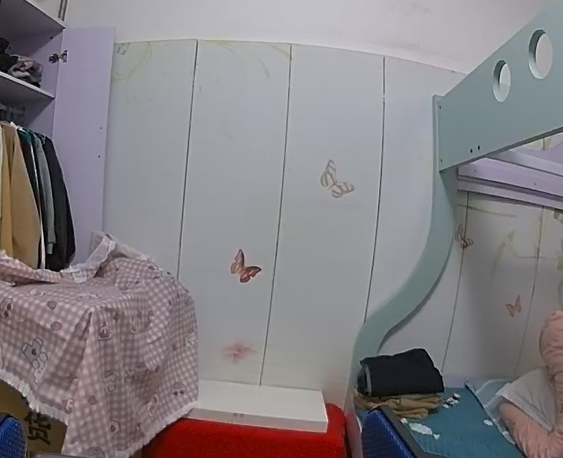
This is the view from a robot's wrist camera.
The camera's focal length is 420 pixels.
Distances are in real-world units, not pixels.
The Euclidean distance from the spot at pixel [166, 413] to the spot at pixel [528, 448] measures 4.3 feet.
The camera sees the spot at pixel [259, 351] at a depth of 5.7 feet.
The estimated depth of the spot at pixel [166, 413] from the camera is 4.4 feet.
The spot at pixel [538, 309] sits 5.6 feet from the camera.
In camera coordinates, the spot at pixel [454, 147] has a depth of 5.0 feet.
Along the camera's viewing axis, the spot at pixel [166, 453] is 4.5 feet out.
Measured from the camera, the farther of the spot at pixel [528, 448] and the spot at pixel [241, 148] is the spot at pixel [241, 148].
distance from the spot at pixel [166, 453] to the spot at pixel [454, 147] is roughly 5.2 feet
